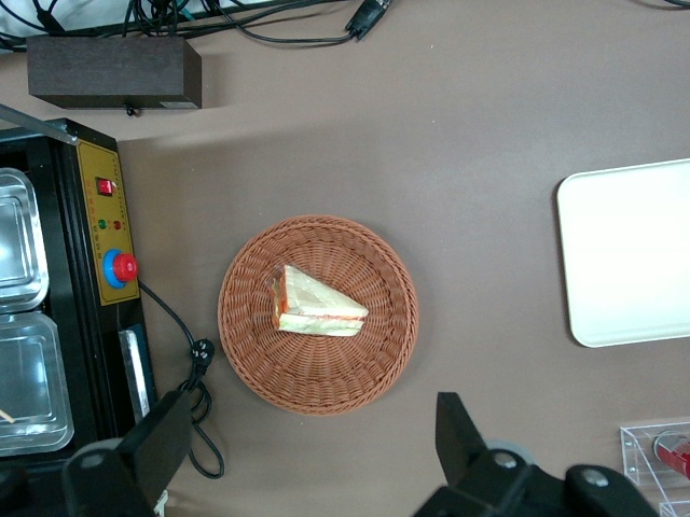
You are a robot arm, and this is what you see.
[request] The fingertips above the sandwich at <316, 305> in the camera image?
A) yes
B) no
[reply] B)
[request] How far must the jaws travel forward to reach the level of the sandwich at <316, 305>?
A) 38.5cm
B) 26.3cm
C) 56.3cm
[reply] A)
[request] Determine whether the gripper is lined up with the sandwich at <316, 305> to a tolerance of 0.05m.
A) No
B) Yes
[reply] A)
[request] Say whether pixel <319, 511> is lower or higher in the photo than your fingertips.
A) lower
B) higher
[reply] A)
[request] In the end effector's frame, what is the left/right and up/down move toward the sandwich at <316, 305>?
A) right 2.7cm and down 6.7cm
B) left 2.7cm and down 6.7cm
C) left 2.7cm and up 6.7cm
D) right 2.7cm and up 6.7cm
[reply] B)
